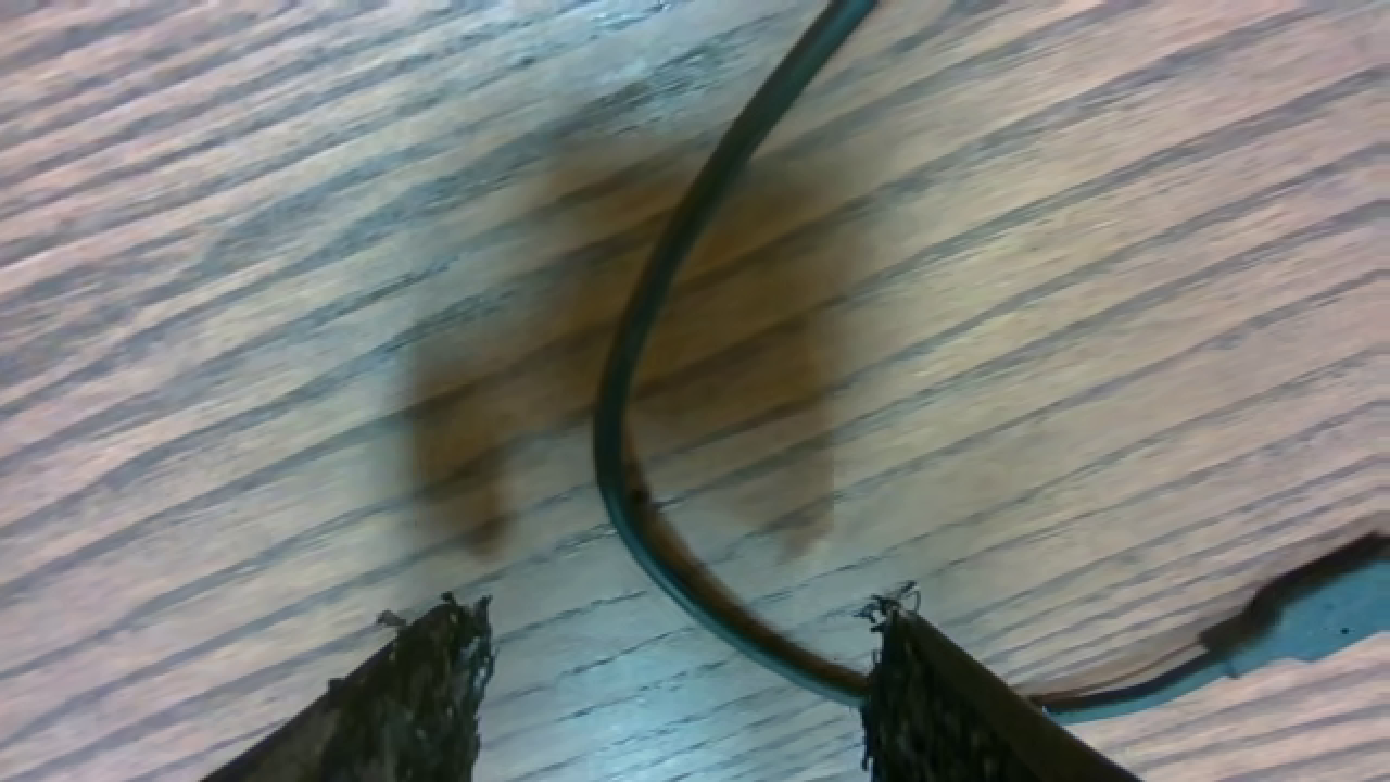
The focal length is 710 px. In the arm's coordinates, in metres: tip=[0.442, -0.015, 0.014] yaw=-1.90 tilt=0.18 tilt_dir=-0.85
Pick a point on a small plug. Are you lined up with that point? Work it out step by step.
Small plug: at (1304, 620)
Spot straight below the gripper: (678, 576)
Gap right in the picture ≈ 0.105 m
Gap up in the picture ≈ -0.010 m
Picture right, in the arm's axes = (cos(yaw), sin(yaw)) = (cos(-1.90), sin(-1.90)) = (-0.323, -0.946)
Picture up, in the arm's axes = (-sin(yaw), cos(yaw)) = (0.946, -0.323)
Move = gap right × picture right + gap up × picture up = 0.105 × (-0.323, -0.946) + (-0.010) × (0.946, -0.323) = (-0.043, -0.096) m
Target = tip + move = (0.442, -0.015) + (-0.043, -0.096) = (0.399, -0.111) m
Length of the move = √((-0.043)² + (-0.096)²) = 0.105 m
Lined up (within 0.02 m)? 0.105 ≥ 0.02, so no
